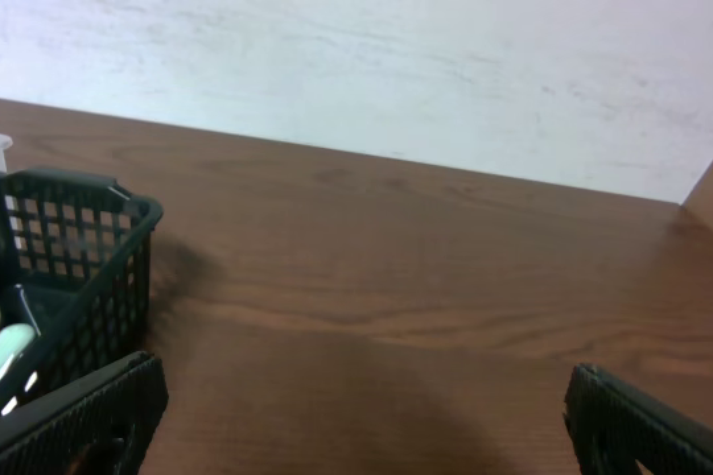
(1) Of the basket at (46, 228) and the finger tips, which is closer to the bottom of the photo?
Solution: the finger tips
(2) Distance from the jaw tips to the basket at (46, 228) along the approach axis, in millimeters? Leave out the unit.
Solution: 188
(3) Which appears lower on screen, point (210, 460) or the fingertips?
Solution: point (210, 460)
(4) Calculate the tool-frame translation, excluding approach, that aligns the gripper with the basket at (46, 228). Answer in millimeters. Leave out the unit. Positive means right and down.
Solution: [-213, 43]
